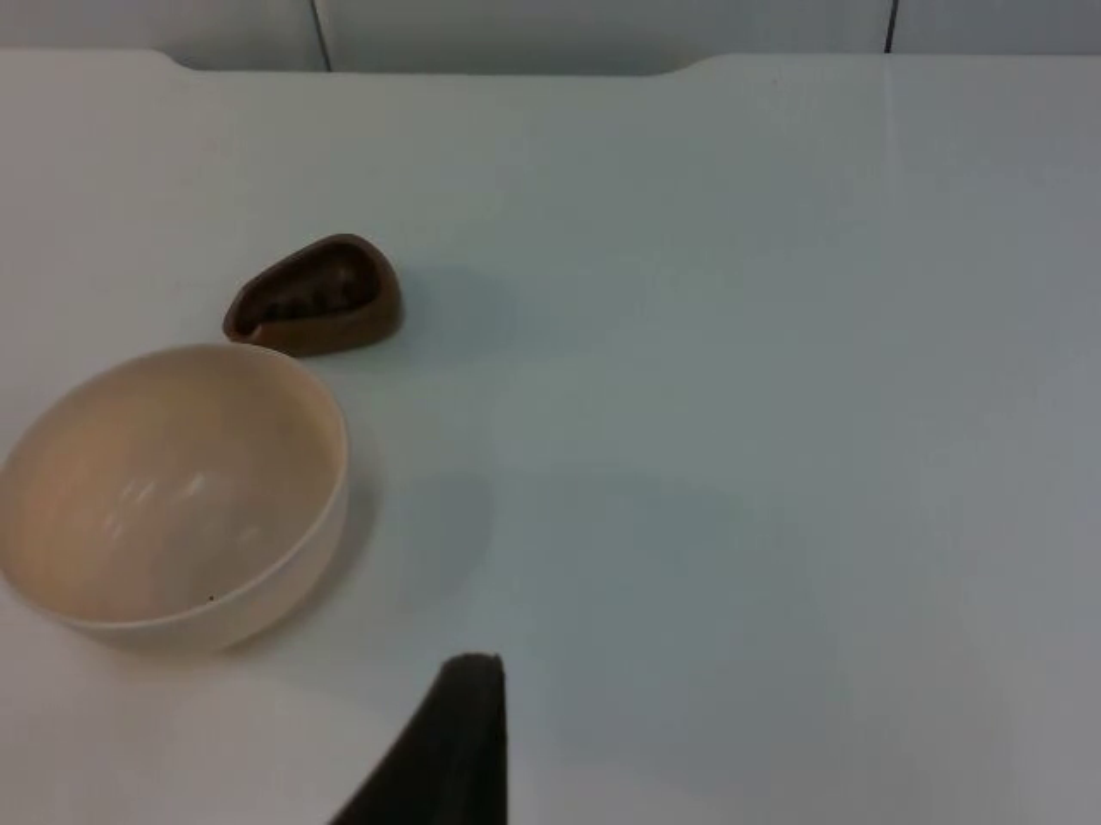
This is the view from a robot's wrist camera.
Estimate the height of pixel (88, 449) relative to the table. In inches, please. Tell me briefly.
Its height is 2.1 inches.
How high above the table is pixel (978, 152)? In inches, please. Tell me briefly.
It's 0.0 inches up.
